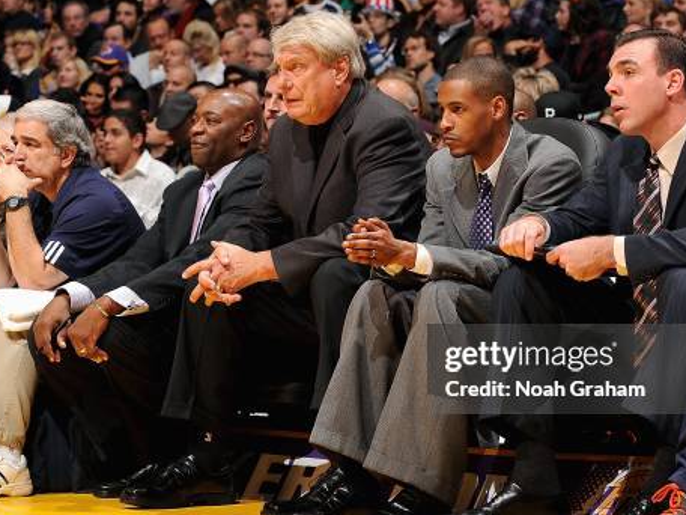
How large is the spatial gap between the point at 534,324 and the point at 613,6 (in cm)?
1285

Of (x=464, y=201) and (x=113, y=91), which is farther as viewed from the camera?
(x=113, y=91)

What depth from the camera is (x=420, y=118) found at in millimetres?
14384

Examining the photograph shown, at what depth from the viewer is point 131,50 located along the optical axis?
2598 centimetres

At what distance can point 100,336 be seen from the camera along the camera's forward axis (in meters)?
10.7

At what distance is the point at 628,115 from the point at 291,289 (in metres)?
1.46

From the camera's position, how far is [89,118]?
20.7m

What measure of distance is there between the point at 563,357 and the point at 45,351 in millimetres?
2652

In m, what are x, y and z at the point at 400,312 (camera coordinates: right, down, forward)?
(0.18, 0.18, 9.27)

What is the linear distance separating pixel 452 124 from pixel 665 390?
194 centimetres

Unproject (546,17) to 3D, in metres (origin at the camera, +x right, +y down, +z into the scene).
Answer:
(1.47, -1.73, 20.99)

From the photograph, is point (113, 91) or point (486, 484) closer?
point (486, 484)

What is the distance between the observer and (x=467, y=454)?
942cm

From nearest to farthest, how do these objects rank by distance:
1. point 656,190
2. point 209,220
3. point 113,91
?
point 656,190
point 209,220
point 113,91

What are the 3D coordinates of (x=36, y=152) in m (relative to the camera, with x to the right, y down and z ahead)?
(-1.26, -0.43, 12.00)

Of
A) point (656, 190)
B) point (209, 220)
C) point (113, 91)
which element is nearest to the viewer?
point (656, 190)

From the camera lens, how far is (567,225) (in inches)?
362

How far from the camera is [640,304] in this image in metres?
8.61

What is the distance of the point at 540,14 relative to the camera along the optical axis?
2100cm

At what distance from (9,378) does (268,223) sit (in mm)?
1324

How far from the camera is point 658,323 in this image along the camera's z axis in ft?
27.4

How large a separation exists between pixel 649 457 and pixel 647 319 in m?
0.82
